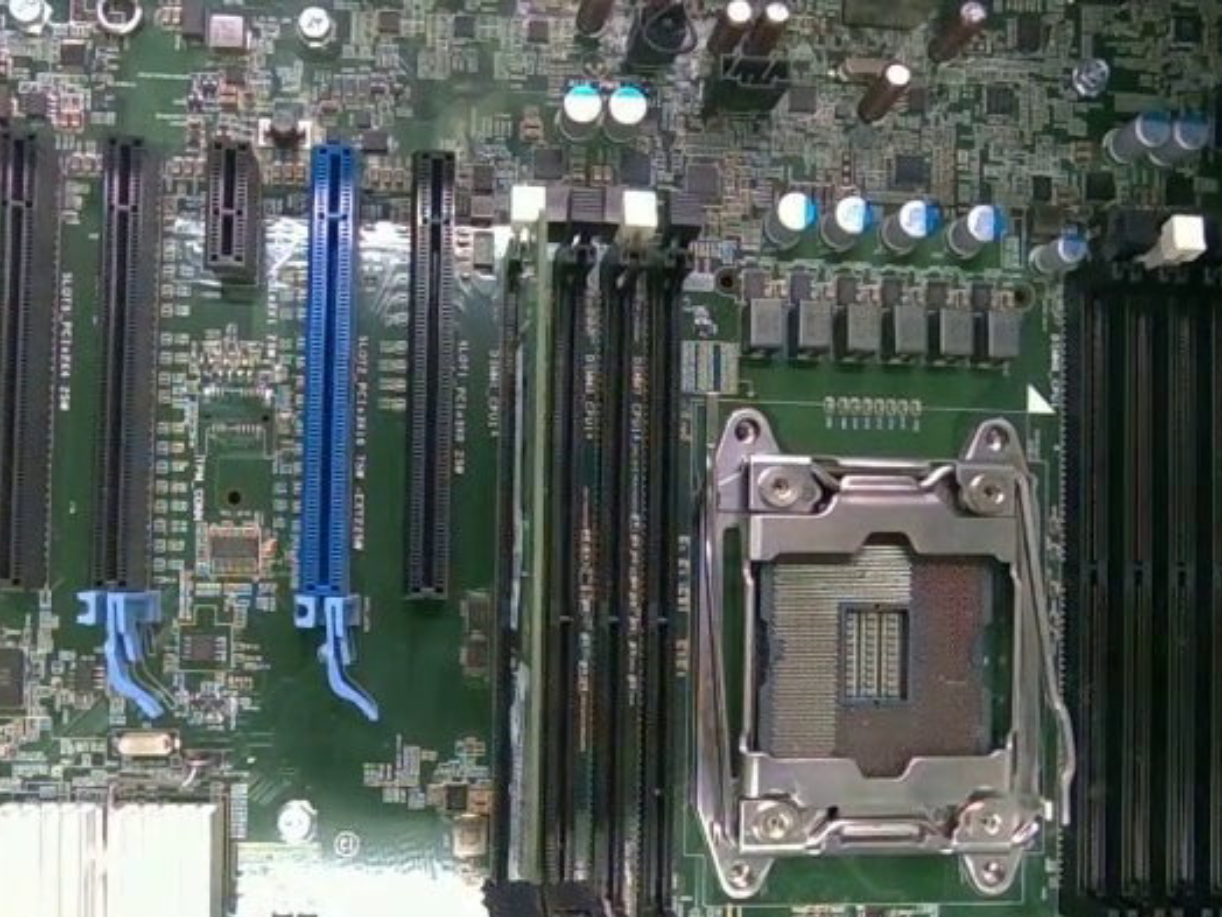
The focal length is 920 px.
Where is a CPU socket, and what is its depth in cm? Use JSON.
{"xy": [880, 710], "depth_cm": 19.7}
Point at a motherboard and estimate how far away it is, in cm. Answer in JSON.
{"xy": [376, 465], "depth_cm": 19.4}
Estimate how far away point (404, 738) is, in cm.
19.3
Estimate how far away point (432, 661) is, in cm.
19.3
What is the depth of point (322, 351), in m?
0.188
